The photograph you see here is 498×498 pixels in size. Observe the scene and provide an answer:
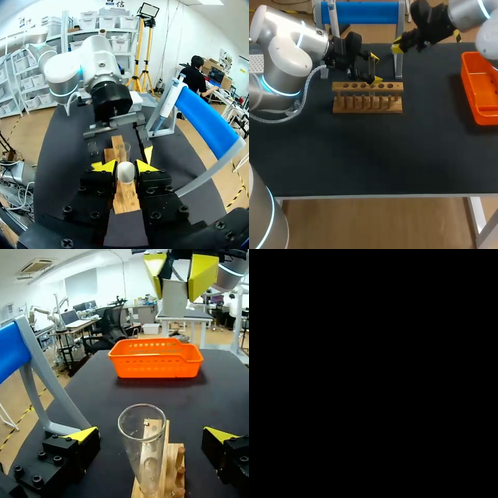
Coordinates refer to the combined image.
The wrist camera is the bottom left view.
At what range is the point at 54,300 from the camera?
4958mm

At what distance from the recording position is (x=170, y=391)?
382mm

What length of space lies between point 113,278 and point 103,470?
18.752 feet

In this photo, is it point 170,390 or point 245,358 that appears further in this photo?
point 245,358

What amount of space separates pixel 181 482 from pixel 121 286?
560.1cm

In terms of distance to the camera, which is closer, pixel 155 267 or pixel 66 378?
pixel 155 267

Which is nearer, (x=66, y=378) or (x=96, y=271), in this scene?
(x=66, y=378)

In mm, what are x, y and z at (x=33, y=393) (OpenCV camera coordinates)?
(-194, 38, 253)

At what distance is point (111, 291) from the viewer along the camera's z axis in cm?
478.4

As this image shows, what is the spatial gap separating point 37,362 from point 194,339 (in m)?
3.288

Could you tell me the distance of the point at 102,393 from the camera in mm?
428

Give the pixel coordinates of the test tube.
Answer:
[143,445]

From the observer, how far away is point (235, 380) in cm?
36.2

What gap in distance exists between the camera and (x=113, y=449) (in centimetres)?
25.7

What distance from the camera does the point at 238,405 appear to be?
0.276 metres

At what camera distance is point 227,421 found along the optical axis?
0.249 m

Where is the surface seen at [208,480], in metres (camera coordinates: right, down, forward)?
(0.131, 0.182, 0.158)

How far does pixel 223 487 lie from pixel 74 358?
2653 millimetres
